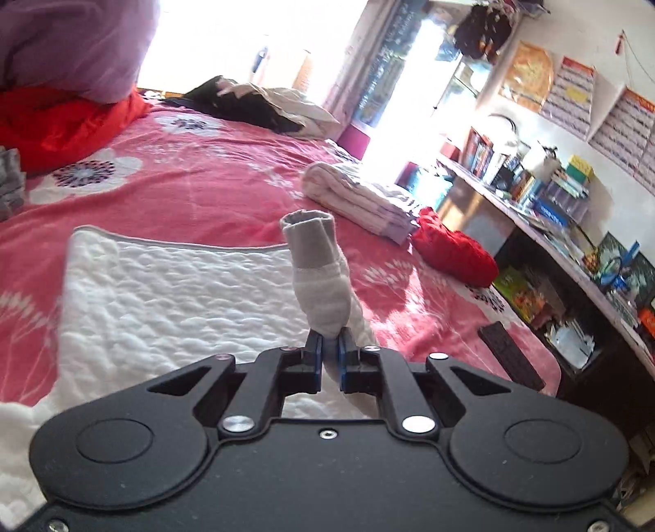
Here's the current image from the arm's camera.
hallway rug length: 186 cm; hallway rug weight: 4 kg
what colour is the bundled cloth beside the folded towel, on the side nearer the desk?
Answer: red
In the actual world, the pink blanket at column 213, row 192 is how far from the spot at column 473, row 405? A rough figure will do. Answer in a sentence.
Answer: Taking depth into account, the pink blanket at column 213, row 192 and the spot at column 473, row 405 are 50 centimeters apart.
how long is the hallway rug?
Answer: 186 cm
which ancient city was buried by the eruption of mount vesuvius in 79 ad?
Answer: pompeii
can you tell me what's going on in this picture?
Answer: a black two-fingered gripper is holding up part of a white cloth over a bed with a flowery cover, with a cluttered desk off to the right.
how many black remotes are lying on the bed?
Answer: just one
